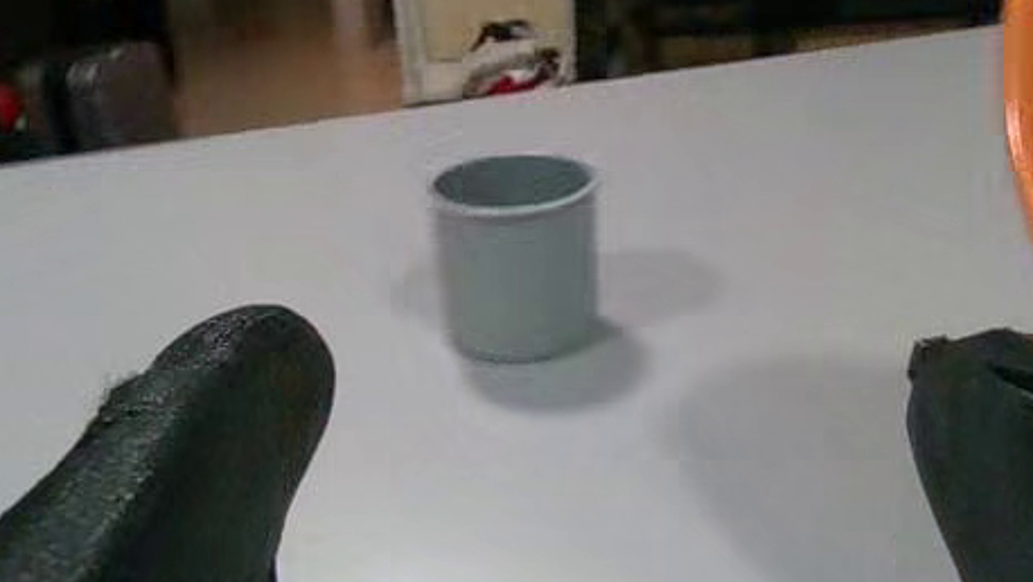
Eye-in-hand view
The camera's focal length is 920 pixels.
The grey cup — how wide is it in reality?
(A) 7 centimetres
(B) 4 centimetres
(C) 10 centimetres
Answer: (A)
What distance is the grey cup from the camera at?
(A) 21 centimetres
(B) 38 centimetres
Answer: (B)
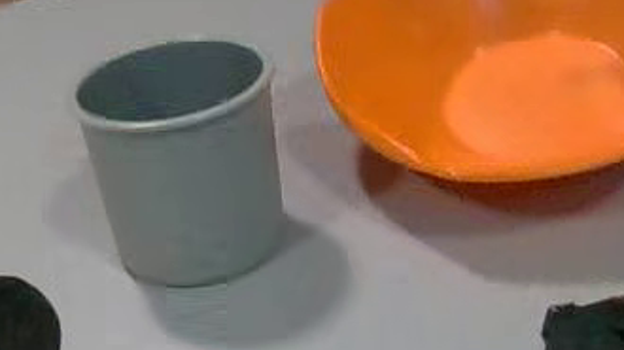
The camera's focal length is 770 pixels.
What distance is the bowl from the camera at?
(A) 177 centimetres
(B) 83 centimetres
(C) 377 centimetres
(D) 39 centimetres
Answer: (D)
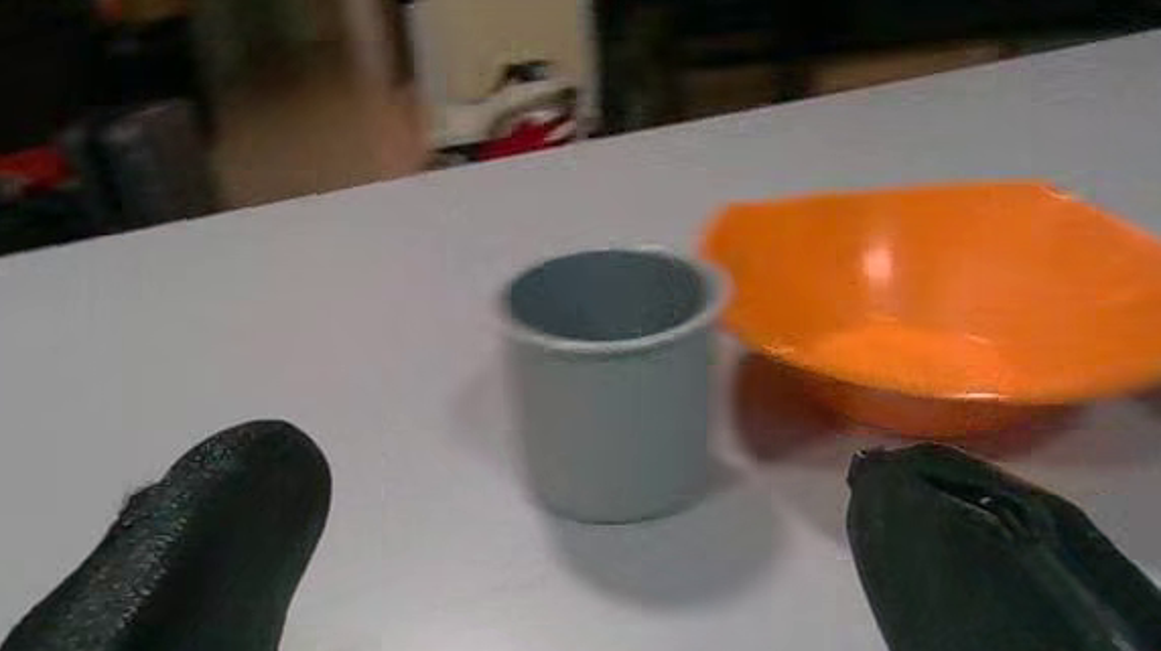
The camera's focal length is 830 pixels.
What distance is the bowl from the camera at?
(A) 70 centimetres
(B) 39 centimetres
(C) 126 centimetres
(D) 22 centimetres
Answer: (B)
